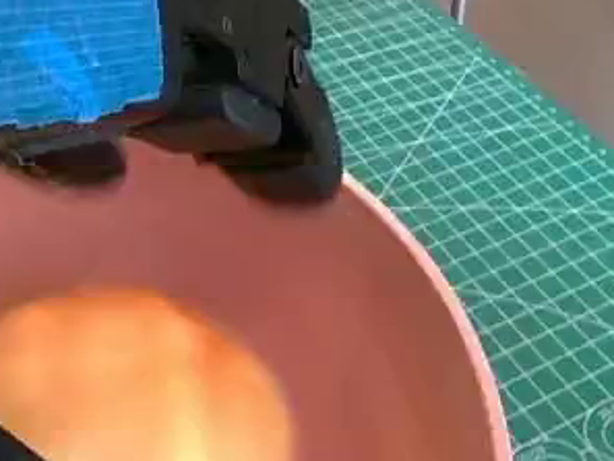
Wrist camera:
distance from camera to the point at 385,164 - 35.7 centimeters
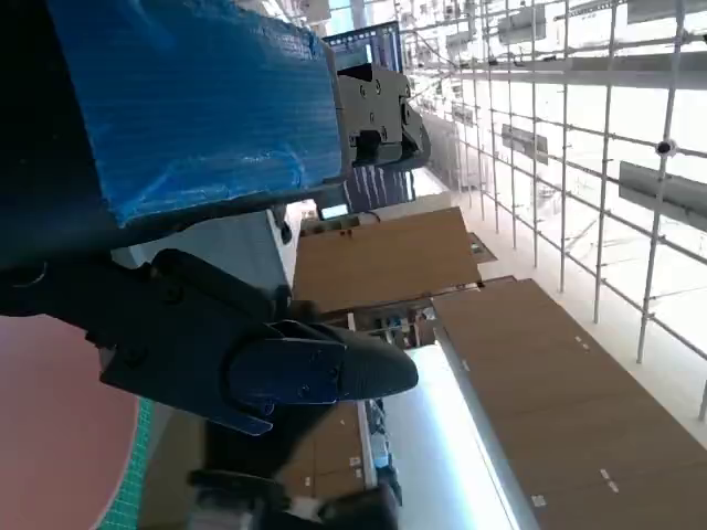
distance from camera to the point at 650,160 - 282.6 centimeters
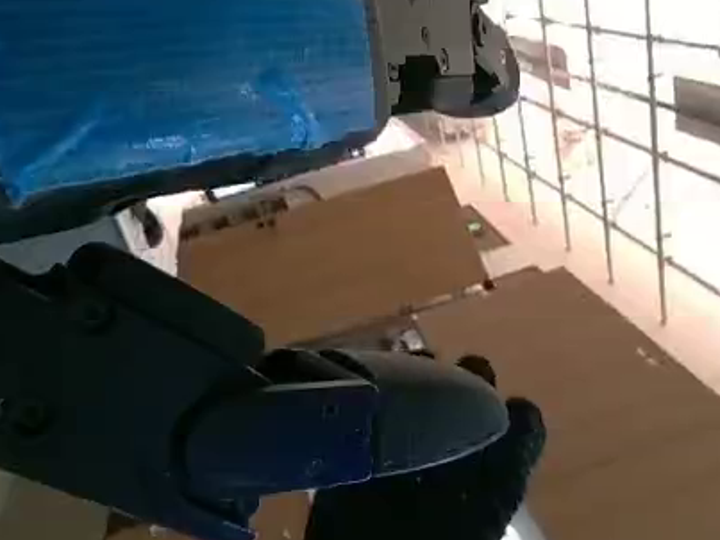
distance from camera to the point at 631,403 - 254.6 centimeters
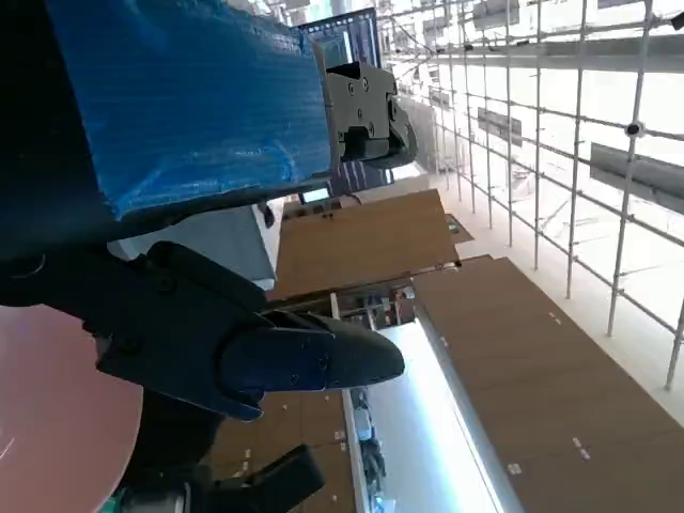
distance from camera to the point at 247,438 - 247.0 centimeters
